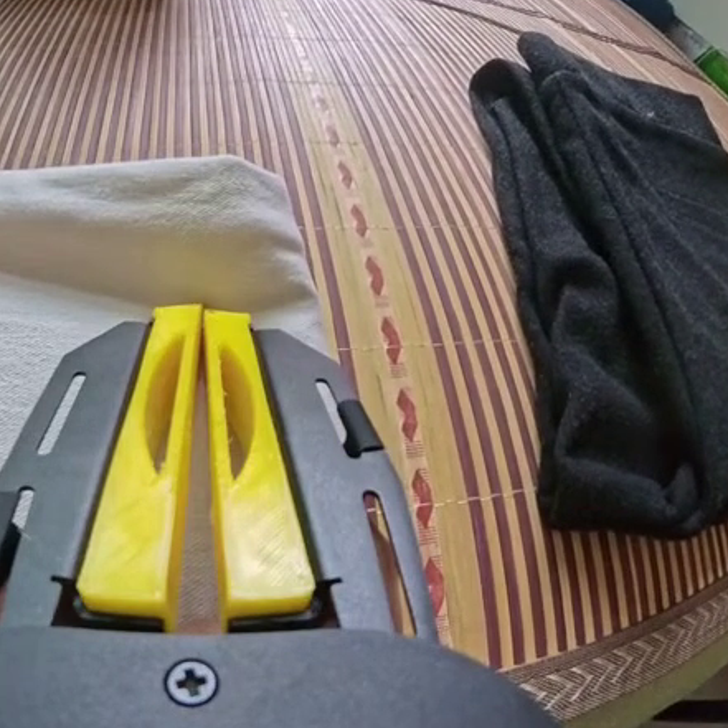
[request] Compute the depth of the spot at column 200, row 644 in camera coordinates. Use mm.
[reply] 47
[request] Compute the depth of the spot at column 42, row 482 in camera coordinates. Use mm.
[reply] 63
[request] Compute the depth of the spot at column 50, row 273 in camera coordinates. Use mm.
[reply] 149
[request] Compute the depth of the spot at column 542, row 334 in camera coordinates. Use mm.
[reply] 224
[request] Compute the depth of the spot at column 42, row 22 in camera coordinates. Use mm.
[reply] 278
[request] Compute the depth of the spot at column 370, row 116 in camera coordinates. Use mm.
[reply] 291
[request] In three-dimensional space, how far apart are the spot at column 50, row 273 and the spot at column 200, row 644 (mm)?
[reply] 160
